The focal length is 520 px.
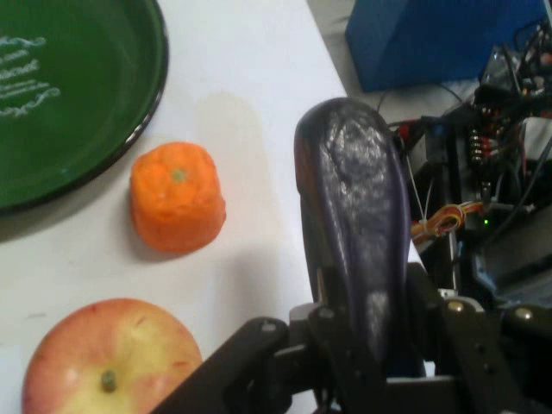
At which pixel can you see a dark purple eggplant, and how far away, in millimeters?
[358, 224], 174 millimeters

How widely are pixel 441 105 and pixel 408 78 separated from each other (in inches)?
3.48

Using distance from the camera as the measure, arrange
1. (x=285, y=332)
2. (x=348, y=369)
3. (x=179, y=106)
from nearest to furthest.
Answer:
(x=348, y=369) < (x=285, y=332) < (x=179, y=106)

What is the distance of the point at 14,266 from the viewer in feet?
1.02

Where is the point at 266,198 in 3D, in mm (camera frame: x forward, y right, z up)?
(348, -7, 5)

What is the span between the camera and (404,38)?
0.91 m

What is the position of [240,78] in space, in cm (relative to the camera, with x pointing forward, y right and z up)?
(38.2, -2.7, 9.4)

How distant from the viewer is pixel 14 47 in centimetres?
36.4

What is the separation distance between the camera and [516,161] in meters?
0.63

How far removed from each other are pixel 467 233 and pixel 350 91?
19.29 inches

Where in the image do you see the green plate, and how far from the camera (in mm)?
(60, 96), 352 mm

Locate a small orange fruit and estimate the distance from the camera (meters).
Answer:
[177, 197], 0.289 meters

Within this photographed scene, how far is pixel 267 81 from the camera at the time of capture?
384mm

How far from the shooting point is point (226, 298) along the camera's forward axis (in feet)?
1.05

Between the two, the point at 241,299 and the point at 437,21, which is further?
the point at 437,21

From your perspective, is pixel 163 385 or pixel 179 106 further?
pixel 179 106

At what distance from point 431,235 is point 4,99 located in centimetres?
49.6

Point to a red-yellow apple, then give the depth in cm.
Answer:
(110, 357), 23.3 cm

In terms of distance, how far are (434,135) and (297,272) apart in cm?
43.3

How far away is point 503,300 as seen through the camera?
2.076 ft

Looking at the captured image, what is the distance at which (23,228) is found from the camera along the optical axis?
0.32 meters
